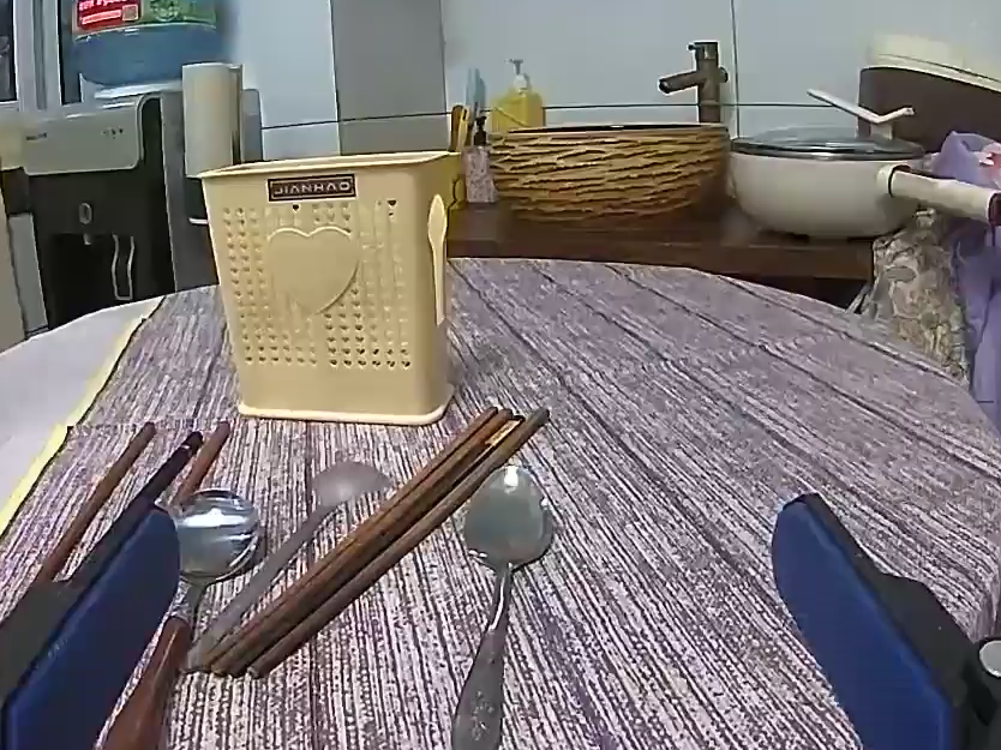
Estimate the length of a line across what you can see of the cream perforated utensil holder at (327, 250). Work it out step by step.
True span ≈ 13.6 cm
Opposite edges: (220, 288), (445, 288)
Span in pixels = 445 − 220 = 225 px
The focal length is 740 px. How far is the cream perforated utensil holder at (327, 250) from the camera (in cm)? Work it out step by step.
Distance = focal length × true span ÷ span in pixels = 740 × 13.6 ÷ 225 = 44.7 cm
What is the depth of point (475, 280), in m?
0.775
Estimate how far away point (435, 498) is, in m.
0.338
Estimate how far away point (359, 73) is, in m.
1.196
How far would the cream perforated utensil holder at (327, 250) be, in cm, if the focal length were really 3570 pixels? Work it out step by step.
Distance = focal length × true span ÷ span in pixels = 3570 × 13.6 ÷ 225 = 215.8 cm
